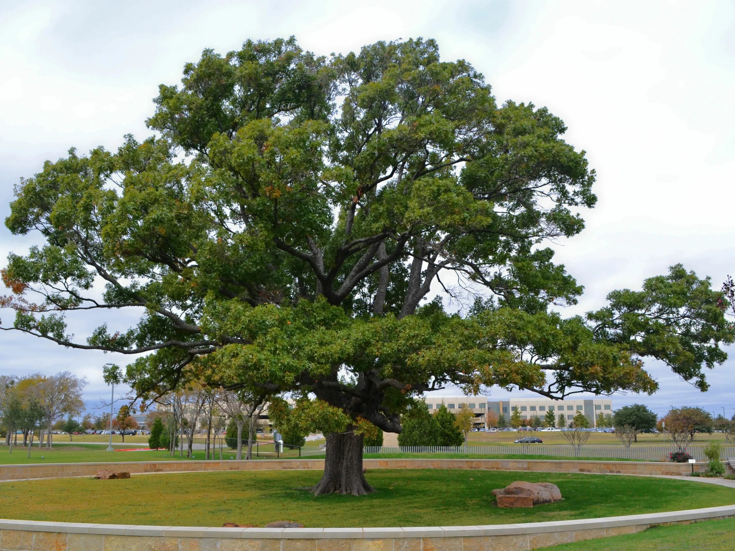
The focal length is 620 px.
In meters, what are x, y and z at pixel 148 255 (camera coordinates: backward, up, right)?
(-15.62, 0.52, -5.61)

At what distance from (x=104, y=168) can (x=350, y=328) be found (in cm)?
838

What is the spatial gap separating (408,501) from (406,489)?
2798 mm

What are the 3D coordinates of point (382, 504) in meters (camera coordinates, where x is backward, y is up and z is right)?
(-15.20, -5.65, 0.38)

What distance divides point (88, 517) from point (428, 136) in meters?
11.6

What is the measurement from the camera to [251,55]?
711 inches

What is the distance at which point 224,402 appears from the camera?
1549 inches

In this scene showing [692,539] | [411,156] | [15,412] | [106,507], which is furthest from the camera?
[15,412]

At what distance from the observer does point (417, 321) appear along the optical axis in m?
14.8

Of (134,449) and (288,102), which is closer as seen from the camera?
(288,102)

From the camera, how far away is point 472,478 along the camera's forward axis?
21573 millimetres

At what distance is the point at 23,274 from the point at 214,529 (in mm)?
9799

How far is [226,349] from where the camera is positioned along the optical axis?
44.4ft

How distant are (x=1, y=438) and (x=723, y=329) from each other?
85.8 m

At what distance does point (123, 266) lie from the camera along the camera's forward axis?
15.8 meters

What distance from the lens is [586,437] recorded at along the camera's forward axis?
41147 millimetres

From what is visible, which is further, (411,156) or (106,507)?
(411,156)

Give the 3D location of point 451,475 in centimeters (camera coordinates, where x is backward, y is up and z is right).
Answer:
(-2273, -735, 310)

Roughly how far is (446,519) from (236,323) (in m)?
6.20

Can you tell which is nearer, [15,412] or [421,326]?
[421,326]

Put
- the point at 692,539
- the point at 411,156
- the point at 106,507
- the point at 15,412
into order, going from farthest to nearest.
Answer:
the point at 15,412
the point at 411,156
the point at 106,507
the point at 692,539

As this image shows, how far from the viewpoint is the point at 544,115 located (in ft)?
63.6

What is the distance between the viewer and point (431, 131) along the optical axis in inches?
600
